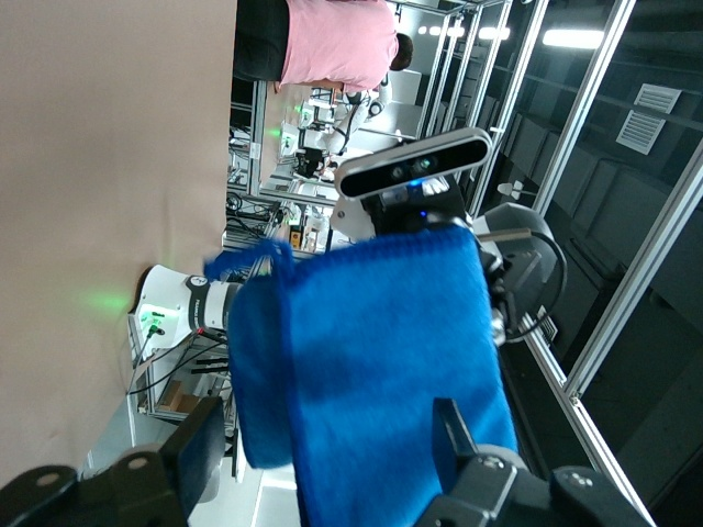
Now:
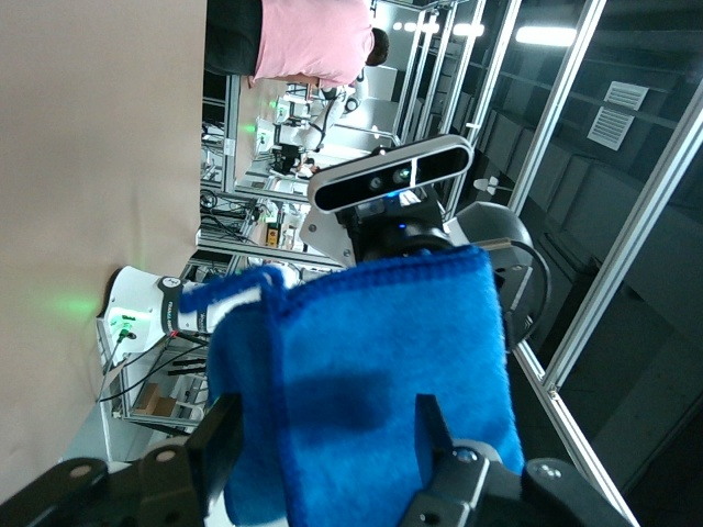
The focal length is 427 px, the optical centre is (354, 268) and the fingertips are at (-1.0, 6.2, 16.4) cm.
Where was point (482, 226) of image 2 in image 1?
[505, 221]
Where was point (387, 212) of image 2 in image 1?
[410, 201]
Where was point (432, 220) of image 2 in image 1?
[454, 209]
